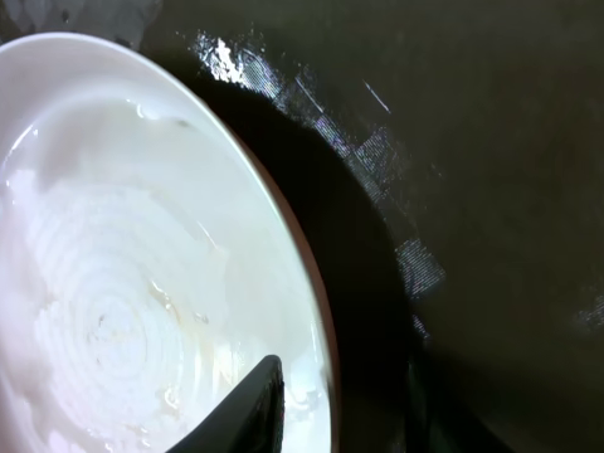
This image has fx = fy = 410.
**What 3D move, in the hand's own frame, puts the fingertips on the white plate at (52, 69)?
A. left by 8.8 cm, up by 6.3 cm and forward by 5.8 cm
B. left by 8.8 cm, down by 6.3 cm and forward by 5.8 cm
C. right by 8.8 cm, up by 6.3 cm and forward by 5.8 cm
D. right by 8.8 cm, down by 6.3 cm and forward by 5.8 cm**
A

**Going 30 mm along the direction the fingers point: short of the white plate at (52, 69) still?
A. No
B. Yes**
B

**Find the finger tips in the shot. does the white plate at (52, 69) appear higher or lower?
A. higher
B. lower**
A

